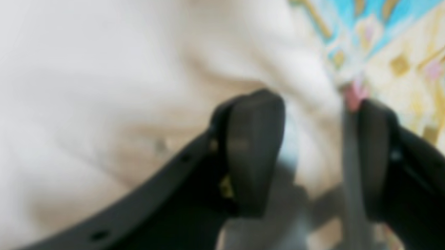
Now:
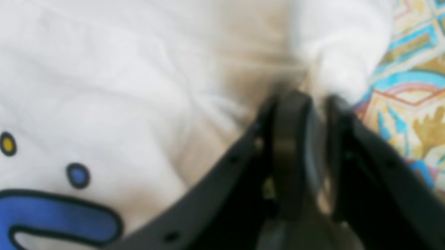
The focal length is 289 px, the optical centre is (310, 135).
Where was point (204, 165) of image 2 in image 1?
hidden
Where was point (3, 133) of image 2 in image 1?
out of view
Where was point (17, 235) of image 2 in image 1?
out of view
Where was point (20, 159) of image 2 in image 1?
out of view
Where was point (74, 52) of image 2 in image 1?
out of view
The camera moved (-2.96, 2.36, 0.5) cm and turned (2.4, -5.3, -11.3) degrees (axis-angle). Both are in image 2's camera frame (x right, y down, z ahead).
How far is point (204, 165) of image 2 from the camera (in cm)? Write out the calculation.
Match in image 1: hidden, so can't triangulate
Depth by eye ≈ 12.0 cm
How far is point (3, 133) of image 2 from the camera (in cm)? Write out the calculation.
Match in image 1: out of view, so can't triangulate
Depth by eye ≈ 12.1 cm
